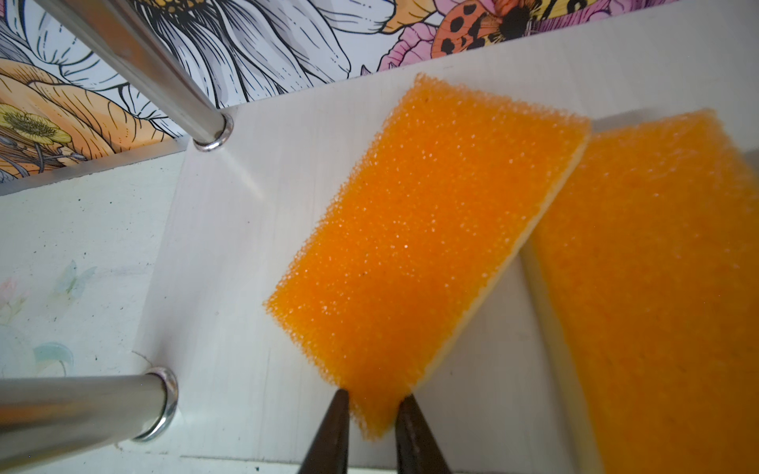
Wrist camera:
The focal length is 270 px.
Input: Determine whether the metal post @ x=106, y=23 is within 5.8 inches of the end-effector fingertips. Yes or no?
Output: No
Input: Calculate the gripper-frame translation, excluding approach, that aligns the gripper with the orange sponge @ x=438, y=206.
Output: Approximately 0.9 inches right and 2.2 inches up.
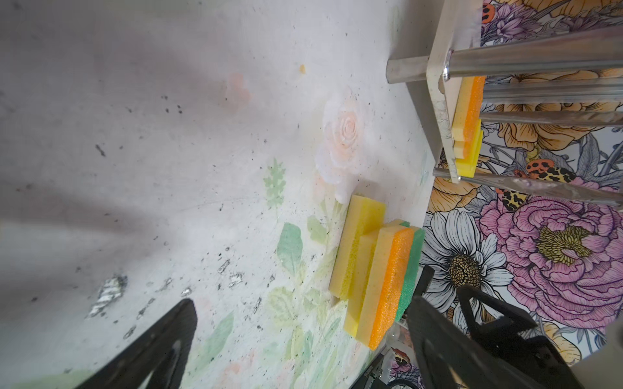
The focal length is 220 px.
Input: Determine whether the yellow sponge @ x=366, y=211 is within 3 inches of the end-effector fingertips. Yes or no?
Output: No
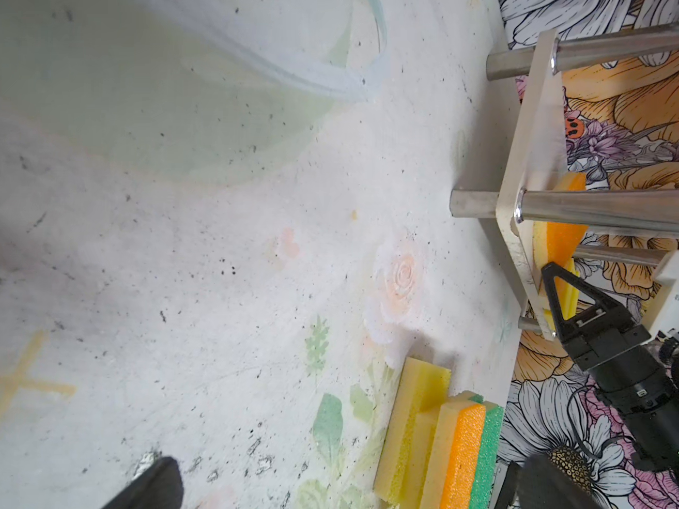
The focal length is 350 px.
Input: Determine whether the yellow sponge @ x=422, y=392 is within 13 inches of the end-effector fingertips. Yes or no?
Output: Yes
